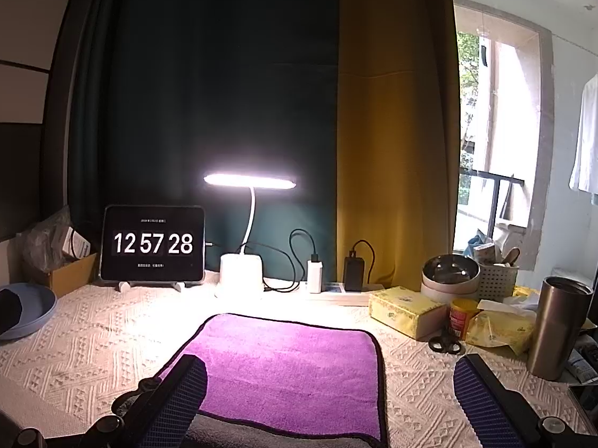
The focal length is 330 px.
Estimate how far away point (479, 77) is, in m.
2.090
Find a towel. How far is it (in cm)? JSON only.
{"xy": [294, 401], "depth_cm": 36.9}
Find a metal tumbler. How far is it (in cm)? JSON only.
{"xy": [563, 303], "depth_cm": 38.2}
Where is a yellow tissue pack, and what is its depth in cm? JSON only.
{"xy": [403, 310], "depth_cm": 55.8}
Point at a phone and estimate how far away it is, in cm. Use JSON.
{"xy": [593, 401], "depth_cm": 32.3}
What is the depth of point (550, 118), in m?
1.860
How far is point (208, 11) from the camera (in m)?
0.553
